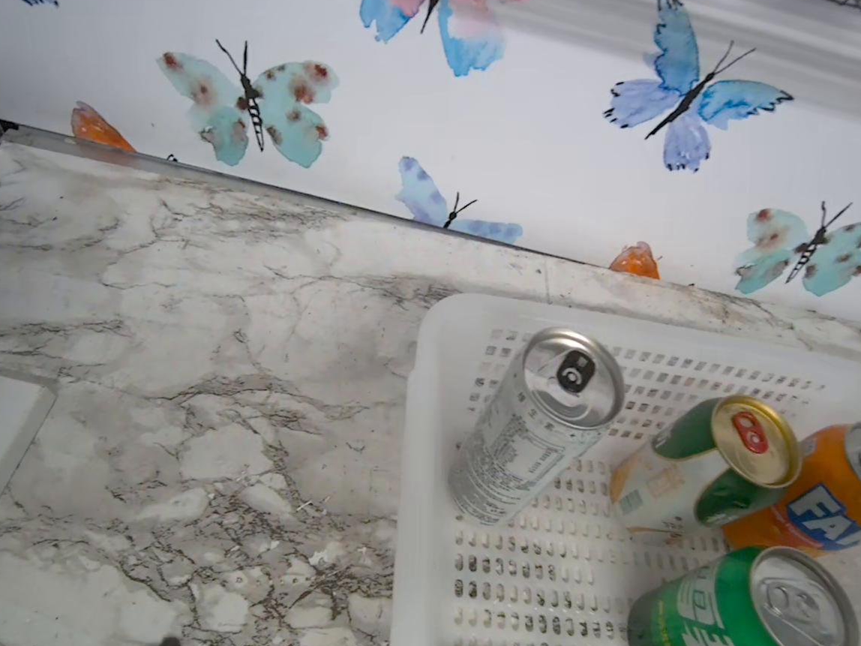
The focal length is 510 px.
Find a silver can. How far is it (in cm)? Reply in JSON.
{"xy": [556, 402], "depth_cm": 23.5}
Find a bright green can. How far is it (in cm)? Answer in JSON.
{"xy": [762, 611], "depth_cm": 23.7}
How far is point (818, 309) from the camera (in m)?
0.542
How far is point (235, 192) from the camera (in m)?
0.472
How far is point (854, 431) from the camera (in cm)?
30.0
